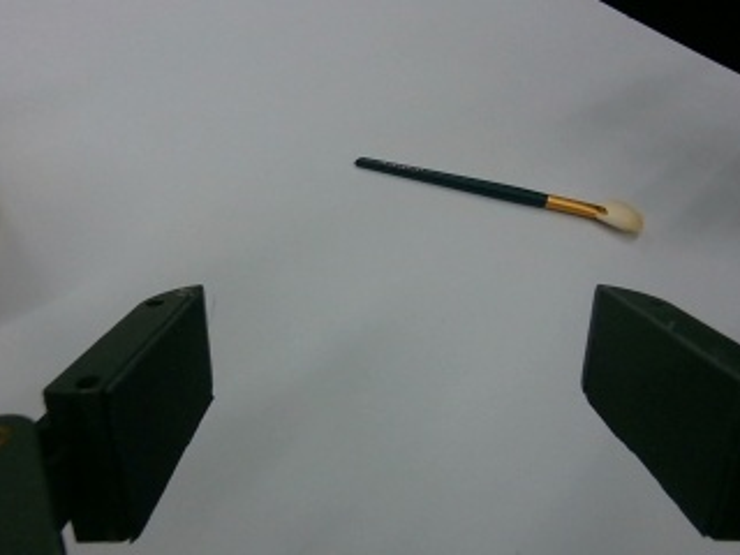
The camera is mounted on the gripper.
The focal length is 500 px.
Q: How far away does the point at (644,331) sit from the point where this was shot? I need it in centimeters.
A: The point at (644,331) sits about 8.5 cm away.
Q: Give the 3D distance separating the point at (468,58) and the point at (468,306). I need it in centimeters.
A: Approximately 22.5 cm.
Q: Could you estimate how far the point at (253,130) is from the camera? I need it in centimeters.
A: It's about 28.9 cm away.
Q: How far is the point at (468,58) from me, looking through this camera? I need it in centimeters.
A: Estimated at 37.8 cm.
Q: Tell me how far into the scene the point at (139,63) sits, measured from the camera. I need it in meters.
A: Looks like 0.308 m.
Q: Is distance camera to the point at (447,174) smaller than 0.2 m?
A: No.
